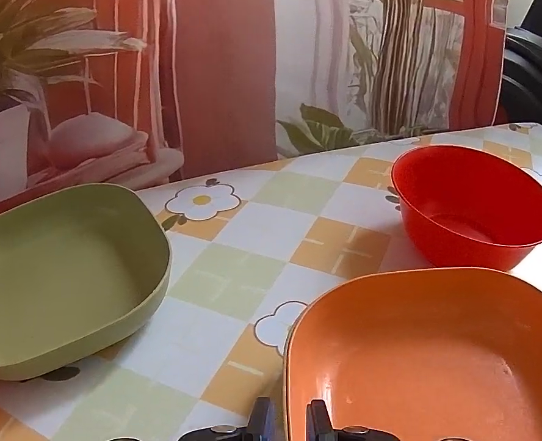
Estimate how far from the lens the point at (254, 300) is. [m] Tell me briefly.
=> Depth: 0.273 m.
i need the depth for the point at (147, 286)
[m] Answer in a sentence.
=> That's 0.272 m.
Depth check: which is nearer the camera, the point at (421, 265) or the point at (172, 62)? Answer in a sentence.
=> It looks like the point at (421, 265) is nearer.
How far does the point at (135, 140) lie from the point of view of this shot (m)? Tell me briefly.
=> Close to 0.469 m.
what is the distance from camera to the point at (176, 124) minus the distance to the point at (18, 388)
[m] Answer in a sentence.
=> It's 0.269 m deeper.
